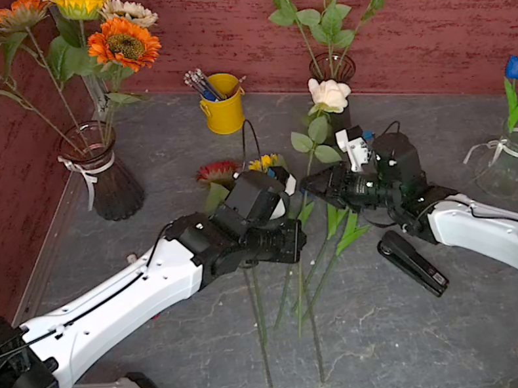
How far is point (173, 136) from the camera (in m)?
1.152
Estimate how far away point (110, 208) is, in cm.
98.5
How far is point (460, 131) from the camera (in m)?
1.173
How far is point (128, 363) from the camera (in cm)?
82.5
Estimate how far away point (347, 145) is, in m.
0.843
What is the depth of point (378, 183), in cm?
77.4
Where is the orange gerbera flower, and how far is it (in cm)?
(25, 12), 74.6 cm
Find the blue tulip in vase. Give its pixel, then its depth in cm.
(515, 65), 89.0 cm
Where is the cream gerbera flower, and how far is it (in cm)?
(115, 8), 80.0 cm
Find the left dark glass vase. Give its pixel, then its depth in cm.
(88, 146), 90.7 cm
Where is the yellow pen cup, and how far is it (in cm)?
(226, 116), 110.8 cm
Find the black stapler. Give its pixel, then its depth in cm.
(392, 246), 91.9 cm
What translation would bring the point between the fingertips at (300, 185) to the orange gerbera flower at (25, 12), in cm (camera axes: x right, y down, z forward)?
-43.0, -28.4, -11.7
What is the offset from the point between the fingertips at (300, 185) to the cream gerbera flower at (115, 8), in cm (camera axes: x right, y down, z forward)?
-31.2, -30.5, -6.3
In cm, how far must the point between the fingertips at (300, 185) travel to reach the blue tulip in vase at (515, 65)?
46.0
